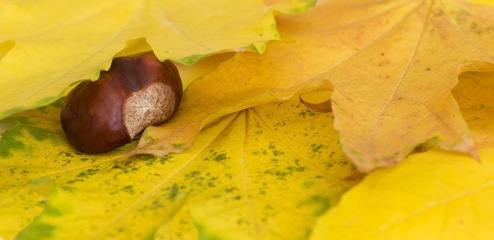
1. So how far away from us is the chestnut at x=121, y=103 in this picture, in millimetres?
Roughly 188 millimetres from the viewpoint.
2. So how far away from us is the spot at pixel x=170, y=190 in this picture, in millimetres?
Roughly 167 millimetres from the viewpoint.
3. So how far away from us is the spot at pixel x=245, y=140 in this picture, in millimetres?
Roughly 183 millimetres from the viewpoint.
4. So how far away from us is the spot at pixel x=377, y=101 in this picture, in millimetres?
Roughly 171 millimetres from the viewpoint.
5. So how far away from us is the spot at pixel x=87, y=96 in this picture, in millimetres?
Roughly 185 millimetres from the viewpoint.
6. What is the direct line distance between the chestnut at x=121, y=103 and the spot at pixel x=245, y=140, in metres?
Just about 0.033 metres.
